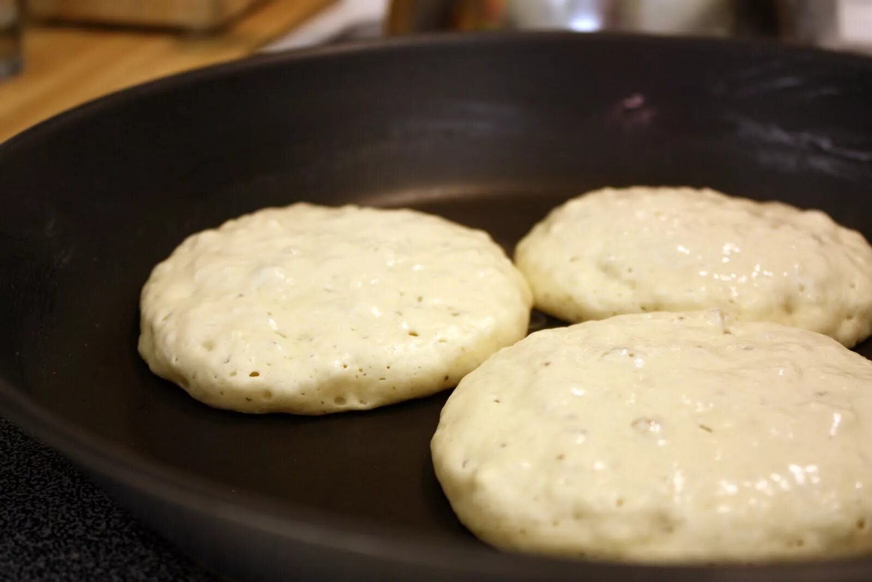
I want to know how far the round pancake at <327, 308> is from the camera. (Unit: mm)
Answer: 356mm
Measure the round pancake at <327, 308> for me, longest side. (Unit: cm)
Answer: 11.0cm
